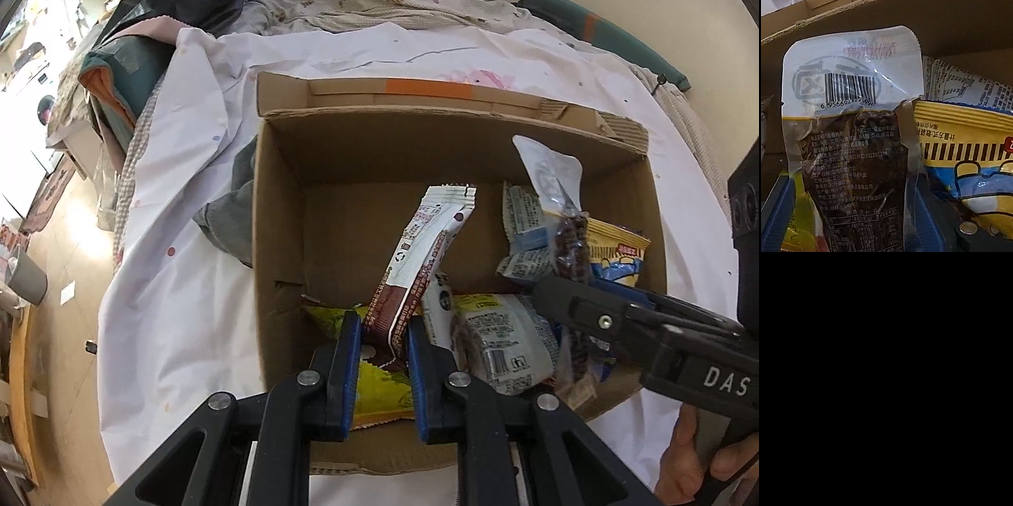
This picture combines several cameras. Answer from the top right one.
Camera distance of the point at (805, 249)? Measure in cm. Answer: Looks like 11.1 cm.
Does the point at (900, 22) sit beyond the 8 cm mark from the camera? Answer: yep
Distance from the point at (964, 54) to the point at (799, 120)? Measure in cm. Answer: Approximately 14.3 cm.
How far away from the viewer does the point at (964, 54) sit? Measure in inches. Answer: The camera is 7.5 in from the point at (964, 54).
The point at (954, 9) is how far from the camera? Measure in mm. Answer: Around 122 mm.
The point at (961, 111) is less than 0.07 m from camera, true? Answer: nope
